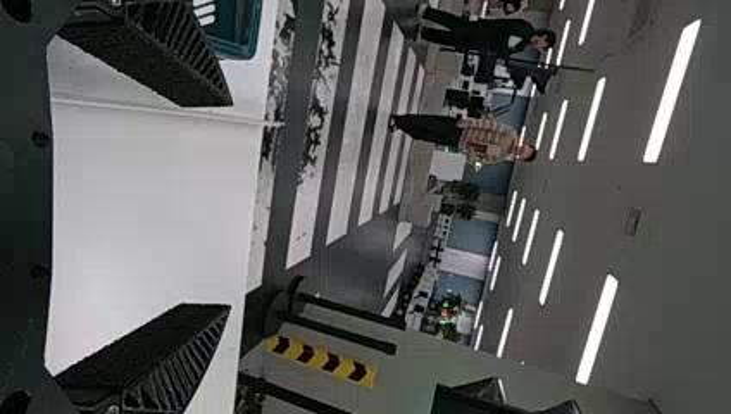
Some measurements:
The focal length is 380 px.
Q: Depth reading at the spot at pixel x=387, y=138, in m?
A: The camera is 4.70 m from the spot at pixel x=387, y=138.
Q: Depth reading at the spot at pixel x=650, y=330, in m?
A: The camera is 2.89 m from the spot at pixel x=650, y=330.
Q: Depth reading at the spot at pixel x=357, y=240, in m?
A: The camera is 4.39 m from the spot at pixel x=357, y=240.
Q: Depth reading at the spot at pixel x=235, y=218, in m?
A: The camera is 0.64 m from the spot at pixel x=235, y=218.
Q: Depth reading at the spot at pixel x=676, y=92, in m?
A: The camera is 3.29 m from the spot at pixel x=676, y=92.
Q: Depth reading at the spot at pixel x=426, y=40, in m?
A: The camera is 5.32 m from the spot at pixel x=426, y=40.
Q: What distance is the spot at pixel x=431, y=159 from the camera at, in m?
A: Approximately 8.60 m.
